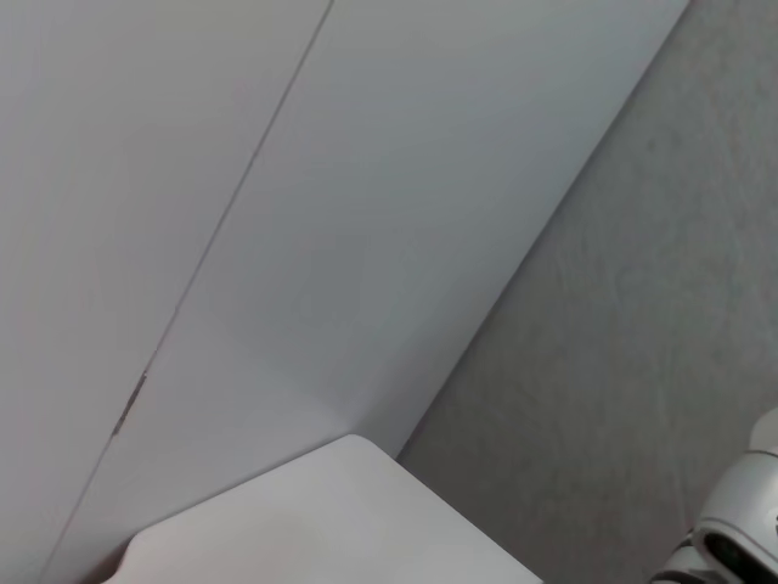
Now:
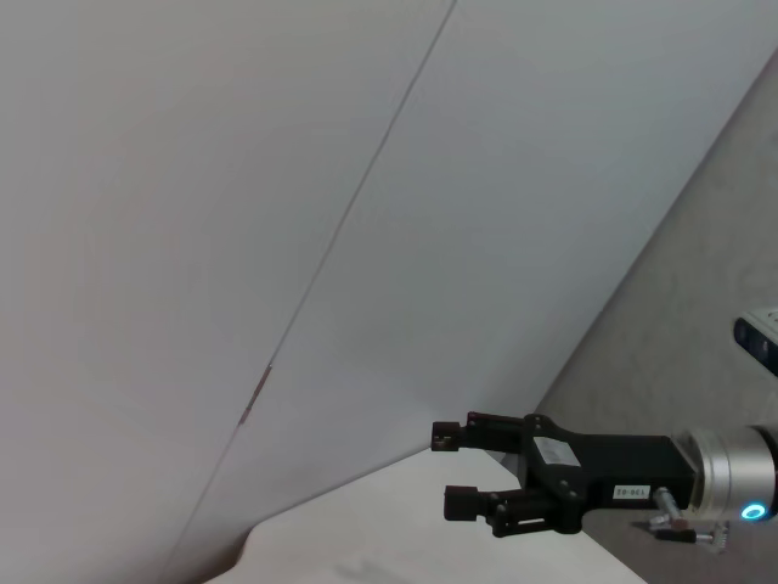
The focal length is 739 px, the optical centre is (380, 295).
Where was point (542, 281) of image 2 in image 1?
[434, 281]
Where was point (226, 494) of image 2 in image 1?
[102, 506]
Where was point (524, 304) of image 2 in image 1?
[417, 304]
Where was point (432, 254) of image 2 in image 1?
[317, 259]
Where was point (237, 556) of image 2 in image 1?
[115, 569]
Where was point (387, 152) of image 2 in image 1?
[262, 160]
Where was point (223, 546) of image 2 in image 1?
[101, 558]
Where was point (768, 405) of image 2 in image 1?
[648, 396]
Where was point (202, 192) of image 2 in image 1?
[56, 203]
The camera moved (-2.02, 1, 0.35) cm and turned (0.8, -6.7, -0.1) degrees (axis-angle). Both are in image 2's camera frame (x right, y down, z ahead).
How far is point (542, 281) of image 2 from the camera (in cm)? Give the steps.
Match in image 1: (434, 281)
Lens distortion: small
With the camera's turn undone = (434, 281) rotated by (-0.8, 6.7, 0.1) degrees = (522, 291)
Shift in x = 522 − 542 = -20 px
Pixels from centre = 522 − 380 = 142 px
Depth = (focal length × move right − pixels from centre × move ahead) / shift = (739 × (-2.02) − 142 × 0.35) / (-20) = (-1492.78 − 49.7) / (-20) = -1542.48 / (-20) = 77.1 cm
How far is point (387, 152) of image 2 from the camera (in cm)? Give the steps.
Match in image 1: (262, 160)
Lens distortion: small
With the camera's turn undone = (262, 160) rotated by (-0.8, 6.7, 0.1) degrees = (350, 172)
Shift in x = 350 − 387 = -37 px
Pixels from centre = 350 − 380 = -30 px
Depth = (focal length × move right − pixels from centre × move ahead) / shift = (739 × (-2.02) − (-30) × 0.35) / (-37) = (-1492.78 − (-10.5)) / (-37) = -1482.28 / (-37) = 40.1 cm
